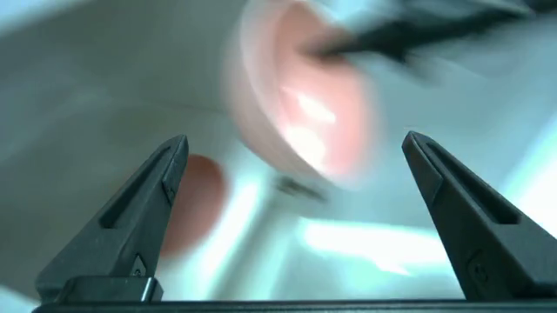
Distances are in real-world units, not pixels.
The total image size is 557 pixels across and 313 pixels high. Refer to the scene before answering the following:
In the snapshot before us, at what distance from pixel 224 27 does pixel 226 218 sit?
0.272 m

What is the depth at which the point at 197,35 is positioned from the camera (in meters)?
0.437

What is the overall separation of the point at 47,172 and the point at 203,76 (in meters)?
0.313

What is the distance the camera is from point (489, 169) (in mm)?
465

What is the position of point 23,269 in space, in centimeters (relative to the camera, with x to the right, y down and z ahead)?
(-32.3, 13.3, 36.7)

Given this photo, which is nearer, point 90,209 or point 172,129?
point 90,209

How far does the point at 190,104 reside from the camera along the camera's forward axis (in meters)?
0.545

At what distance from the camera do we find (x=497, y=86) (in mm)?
378

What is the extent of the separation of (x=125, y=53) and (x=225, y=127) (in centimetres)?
21.8

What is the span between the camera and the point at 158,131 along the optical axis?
1.802ft

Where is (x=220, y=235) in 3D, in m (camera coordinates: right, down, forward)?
(-0.076, 0.094, 0.379)

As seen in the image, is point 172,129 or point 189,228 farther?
point 172,129

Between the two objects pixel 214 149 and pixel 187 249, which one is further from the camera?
pixel 214 149

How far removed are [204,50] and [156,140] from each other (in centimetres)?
19.1

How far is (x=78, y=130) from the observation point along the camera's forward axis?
56.9 cm

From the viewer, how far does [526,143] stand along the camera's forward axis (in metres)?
0.423

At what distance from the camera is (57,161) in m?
0.511
